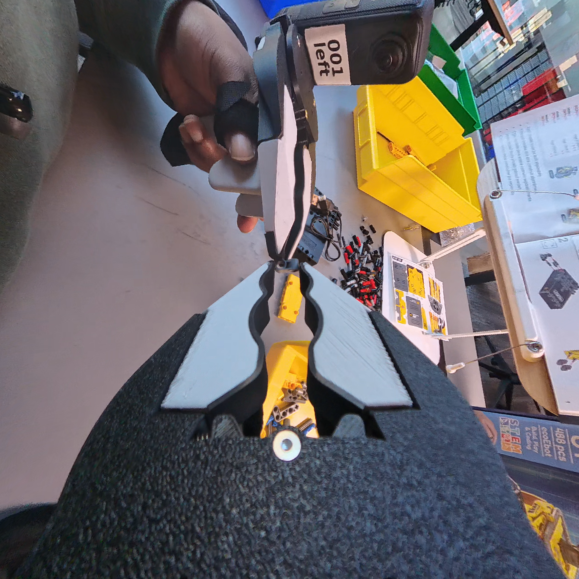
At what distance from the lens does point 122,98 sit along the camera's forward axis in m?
0.239

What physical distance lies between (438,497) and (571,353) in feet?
1.094

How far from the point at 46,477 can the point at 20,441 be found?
0.094 ft

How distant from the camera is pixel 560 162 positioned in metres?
0.297

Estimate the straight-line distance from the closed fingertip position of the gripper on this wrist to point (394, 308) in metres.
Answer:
0.312

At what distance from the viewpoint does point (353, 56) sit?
0.557 ft

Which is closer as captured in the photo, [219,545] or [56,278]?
[219,545]

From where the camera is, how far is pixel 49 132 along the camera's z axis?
160 mm

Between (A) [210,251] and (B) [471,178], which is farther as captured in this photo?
(B) [471,178]

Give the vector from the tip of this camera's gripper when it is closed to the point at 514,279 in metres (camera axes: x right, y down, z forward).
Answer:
(0.258, 0.002, 0.126)

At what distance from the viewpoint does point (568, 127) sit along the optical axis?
0.989 feet

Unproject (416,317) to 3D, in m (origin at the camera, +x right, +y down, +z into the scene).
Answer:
(0.219, 0.049, 0.420)

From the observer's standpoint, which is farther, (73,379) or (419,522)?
(73,379)

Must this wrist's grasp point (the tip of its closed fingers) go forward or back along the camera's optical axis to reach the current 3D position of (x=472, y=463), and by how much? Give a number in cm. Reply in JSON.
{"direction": "back", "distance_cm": 10.0}

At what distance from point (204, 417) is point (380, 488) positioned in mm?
42

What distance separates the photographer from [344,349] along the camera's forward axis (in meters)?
0.080

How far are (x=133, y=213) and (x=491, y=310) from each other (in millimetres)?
3236

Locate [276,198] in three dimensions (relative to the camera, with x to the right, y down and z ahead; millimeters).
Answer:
(-8, -52, 140)

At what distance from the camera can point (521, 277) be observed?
277 millimetres

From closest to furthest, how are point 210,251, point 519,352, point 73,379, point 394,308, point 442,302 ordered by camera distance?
point 73,379
point 210,251
point 519,352
point 394,308
point 442,302

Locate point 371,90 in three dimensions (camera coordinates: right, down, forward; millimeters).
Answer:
(152, -366, 448)

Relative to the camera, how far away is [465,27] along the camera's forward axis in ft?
13.384

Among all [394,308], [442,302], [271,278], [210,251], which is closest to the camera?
[271,278]

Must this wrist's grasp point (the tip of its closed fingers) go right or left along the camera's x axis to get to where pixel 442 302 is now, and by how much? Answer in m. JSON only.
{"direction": "right", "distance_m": 0.325}

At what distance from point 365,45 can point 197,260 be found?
0.697 feet

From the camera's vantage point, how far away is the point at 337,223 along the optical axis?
1.176 feet

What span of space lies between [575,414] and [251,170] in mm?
375
